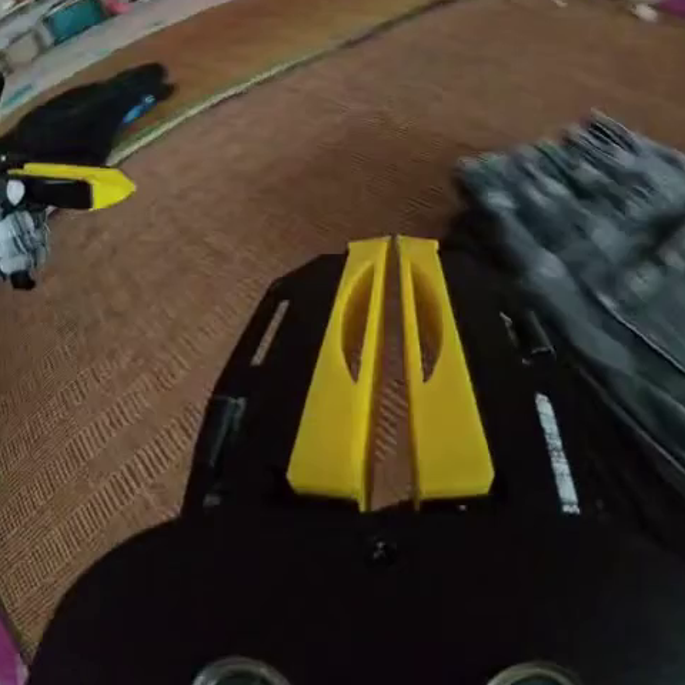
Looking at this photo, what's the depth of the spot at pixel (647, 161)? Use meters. 0.358
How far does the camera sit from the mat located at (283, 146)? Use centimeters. 70.5
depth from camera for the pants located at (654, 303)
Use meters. 0.304
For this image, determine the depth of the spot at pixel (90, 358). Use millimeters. 519
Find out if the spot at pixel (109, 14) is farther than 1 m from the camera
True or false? true
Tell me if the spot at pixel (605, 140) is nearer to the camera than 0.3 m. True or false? false
